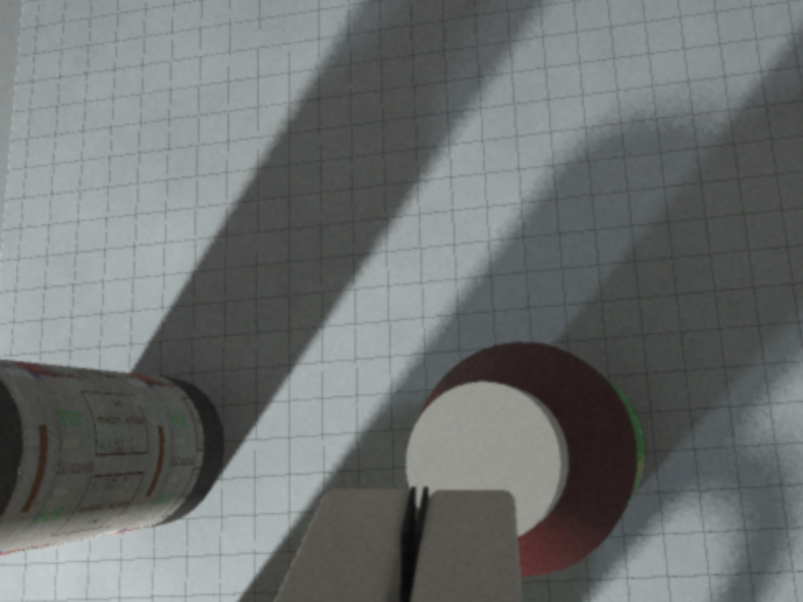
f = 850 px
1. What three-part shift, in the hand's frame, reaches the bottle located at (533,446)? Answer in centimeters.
right: 1.9, then up: 0.5, then forward: 3.2
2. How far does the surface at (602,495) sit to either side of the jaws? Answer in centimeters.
right: 3.5
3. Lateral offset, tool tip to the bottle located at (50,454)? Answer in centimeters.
left: 11.0
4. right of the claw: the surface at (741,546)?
yes
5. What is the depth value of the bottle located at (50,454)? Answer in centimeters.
23.4
